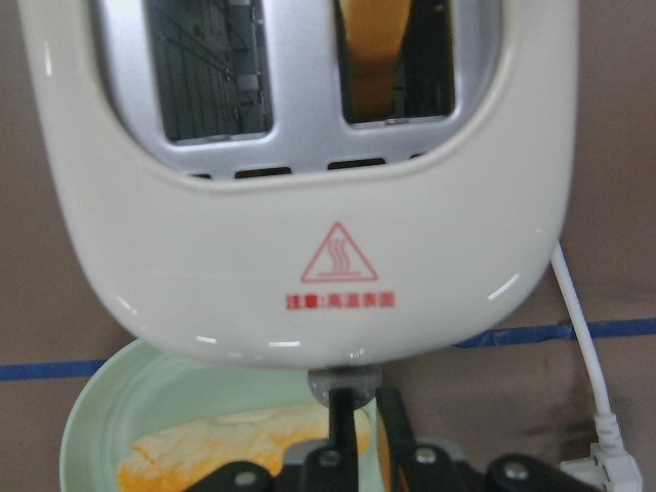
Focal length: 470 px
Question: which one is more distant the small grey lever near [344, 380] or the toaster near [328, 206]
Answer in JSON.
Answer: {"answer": "small grey lever"}

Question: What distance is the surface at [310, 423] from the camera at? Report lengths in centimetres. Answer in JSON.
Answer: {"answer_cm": 25.4}

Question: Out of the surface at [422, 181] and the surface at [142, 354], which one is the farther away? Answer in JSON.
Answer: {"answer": "surface at [142, 354]"}

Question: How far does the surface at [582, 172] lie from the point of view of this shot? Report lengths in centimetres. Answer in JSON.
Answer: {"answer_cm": 26.3}

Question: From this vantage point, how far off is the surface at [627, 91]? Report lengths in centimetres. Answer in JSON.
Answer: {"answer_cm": 25.6}

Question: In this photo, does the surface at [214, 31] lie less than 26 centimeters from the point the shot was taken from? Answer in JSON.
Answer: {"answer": true}

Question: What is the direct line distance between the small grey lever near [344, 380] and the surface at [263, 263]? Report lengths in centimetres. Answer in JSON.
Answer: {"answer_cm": 5.2}

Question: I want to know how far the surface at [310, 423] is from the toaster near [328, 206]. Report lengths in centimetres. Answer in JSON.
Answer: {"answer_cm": 18.0}

